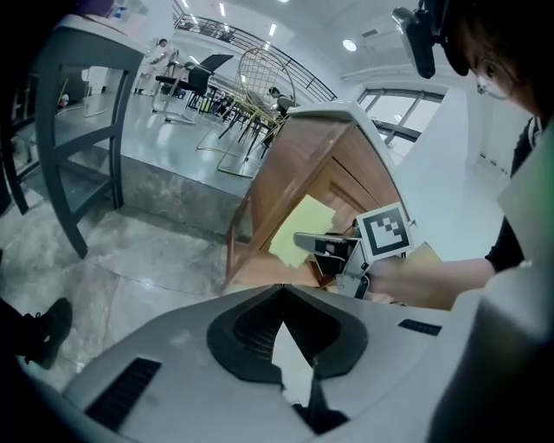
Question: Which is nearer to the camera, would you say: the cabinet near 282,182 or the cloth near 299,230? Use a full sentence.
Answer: Comparing the cabinet near 282,182 with the cloth near 299,230, the nearer to the camera is the cloth.

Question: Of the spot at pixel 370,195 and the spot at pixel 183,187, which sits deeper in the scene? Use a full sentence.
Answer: Of the spot at pixel 370,195 and the spot at pixel 183,187, the camera is farther from the spot at pixel 183,187.

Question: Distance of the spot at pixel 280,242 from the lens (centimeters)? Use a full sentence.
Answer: Along the camera's viewing axis, the spot at pixel 280,242 is 26.7 cm out.

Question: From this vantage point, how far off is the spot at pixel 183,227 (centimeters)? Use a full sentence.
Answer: The distance from the camera to the spot at pixel 183,227 comes out to 64.6 cm.

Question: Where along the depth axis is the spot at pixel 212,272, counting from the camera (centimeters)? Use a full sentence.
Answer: Judging by eye, the spot at pixel 212,272 is 58.2 cm from the camera.

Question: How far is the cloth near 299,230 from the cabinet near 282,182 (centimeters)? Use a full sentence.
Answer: Measured point to point, the cloth near 299,230 and the cabinet near 282,182 are 13.8 cm apart.

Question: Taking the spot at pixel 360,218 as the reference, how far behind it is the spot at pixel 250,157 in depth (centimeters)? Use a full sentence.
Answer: Taking the spot at pixel 360,218 as the reference, the spot at pixel 250,157 is farther away by 114.1 cm.

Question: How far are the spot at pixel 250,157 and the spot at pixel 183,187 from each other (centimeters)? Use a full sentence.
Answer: The distance separating the spot at pixel 250,157 and the spot at pixel 183,187 is roughly 94.0 cm.

